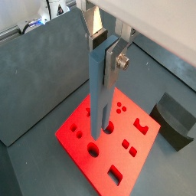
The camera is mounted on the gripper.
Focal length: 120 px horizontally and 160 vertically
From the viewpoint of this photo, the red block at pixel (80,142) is 34.3 centimeters away.
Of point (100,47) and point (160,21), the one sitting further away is point (100,47).
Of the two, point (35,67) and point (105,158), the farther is point (35,67).
